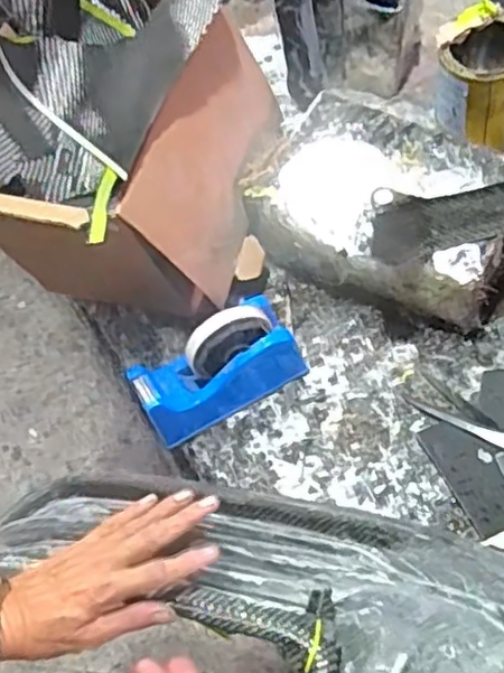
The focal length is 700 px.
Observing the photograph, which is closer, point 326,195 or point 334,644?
point 334,644

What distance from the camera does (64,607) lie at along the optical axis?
0.494 metres

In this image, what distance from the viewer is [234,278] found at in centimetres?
74.7

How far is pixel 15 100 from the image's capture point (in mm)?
726

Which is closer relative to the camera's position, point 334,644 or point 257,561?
point 334,644

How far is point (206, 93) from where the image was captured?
2.170ft

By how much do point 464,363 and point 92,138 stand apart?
43.0 centimetres

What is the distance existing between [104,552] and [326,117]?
47.8 centimetres

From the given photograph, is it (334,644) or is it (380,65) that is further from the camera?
(380,65)

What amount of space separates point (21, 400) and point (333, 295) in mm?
1071

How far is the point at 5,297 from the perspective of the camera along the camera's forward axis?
1.774m

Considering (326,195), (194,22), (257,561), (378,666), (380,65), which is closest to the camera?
(378,666)

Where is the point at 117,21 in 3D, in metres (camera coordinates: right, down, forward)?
(-0.126, -0.303, 0.718)

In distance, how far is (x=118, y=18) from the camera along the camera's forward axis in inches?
28.38

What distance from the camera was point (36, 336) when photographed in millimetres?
1714

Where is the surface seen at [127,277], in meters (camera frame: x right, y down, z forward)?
(-0.123, -0.059, 0.739)

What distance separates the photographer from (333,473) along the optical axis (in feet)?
2.177

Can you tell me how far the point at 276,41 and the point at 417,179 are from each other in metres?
0.435

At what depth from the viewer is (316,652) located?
1.531 ft

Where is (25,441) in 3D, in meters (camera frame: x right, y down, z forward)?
(-0.489, 0.234, 1.603)

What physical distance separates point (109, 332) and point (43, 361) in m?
0.936

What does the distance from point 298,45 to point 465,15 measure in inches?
7.72

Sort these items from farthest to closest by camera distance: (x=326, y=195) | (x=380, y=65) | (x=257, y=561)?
(x=380, y=65) → (x=326, y=195) → (x=257, y=561)
